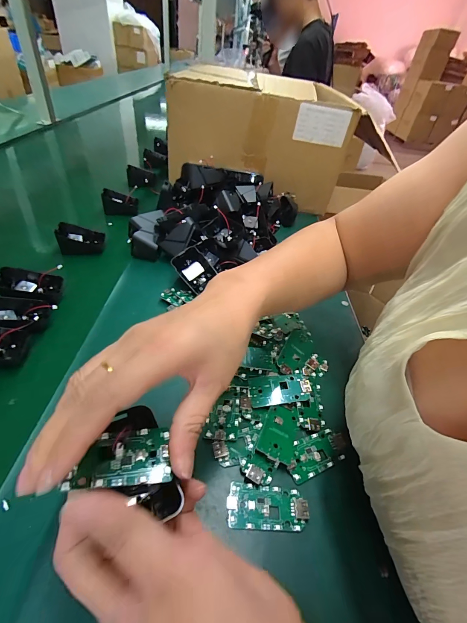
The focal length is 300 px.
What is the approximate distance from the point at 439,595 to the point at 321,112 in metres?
0.649

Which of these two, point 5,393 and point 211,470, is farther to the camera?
point 5,393

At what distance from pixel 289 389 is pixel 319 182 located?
50.5 cm

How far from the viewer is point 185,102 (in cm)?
53.0

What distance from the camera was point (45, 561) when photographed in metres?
0.201

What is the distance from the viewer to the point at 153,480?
163mm

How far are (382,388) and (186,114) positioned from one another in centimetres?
57.5

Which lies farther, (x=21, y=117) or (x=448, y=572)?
(x=21, y=117)

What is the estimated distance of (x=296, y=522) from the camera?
0.760ft

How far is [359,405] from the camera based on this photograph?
0.189 m

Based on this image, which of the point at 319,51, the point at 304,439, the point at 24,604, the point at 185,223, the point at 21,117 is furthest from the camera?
the point at 319,51

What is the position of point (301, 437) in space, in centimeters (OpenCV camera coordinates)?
(6.4, 11.9, 28.0)

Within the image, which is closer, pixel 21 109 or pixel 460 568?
pixel 460 568

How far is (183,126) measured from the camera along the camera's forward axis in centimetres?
56.3

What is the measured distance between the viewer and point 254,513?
0.234 metres

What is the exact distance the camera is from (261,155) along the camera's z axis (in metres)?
0.602

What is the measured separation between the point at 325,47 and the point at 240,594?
5.747 feet

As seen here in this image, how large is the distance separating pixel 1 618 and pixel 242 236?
1.418ft

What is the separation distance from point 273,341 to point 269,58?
1738 millimetres

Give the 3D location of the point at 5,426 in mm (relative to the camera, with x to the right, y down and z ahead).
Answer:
(-238, 119, 310)

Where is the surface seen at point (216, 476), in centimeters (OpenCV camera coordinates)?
(-1.4, 14.0, 25.2)

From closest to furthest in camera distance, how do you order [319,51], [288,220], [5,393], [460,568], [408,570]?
[460,568] → [408,570] → [5,393] → [288,220] → [319,51]

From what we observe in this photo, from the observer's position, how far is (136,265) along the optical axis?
458 millimetres
